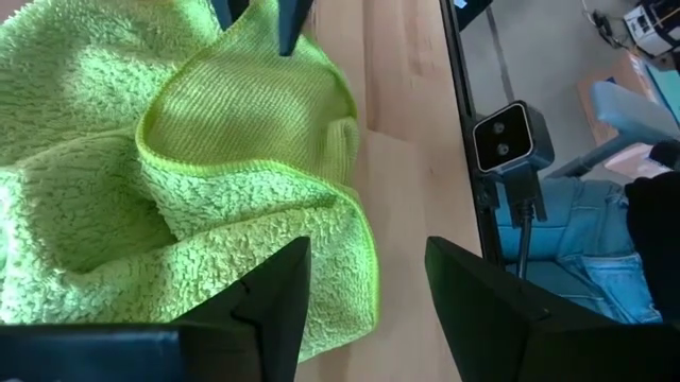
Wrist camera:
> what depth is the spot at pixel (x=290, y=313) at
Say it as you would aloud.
Three inches
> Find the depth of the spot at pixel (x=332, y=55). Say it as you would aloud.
Ten inches
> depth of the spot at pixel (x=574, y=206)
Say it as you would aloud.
Twenty-two inches
